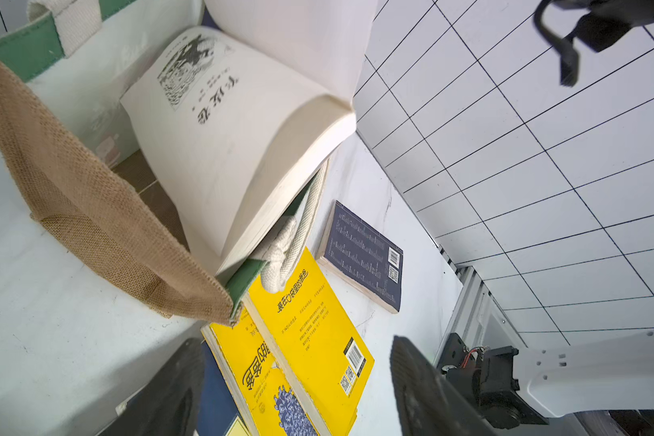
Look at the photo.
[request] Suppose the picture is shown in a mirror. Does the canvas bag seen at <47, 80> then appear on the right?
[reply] yes
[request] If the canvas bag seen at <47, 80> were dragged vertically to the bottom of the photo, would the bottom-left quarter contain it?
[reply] yes
